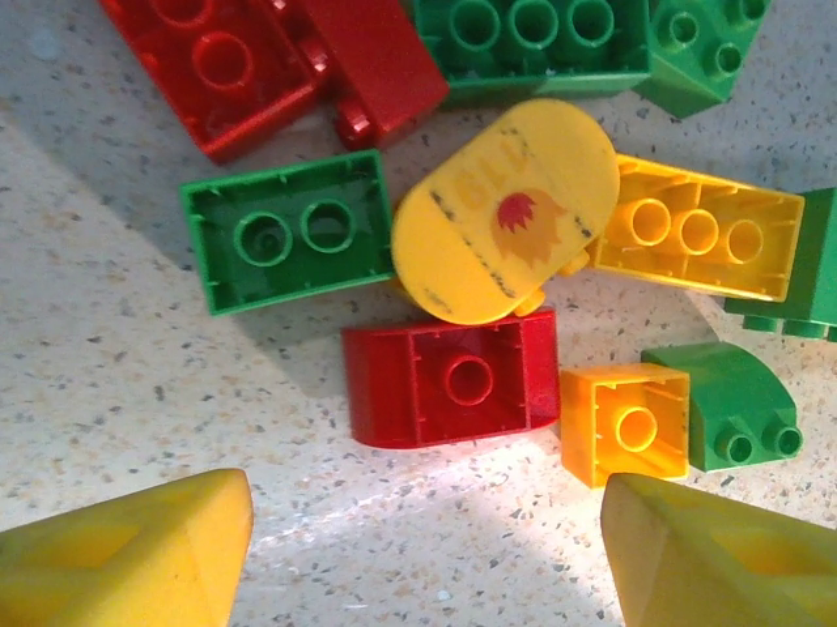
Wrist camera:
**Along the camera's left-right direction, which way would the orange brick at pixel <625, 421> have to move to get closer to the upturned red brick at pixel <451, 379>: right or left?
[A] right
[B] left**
[B] left

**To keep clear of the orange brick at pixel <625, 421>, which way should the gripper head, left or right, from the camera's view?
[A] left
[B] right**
[A] left

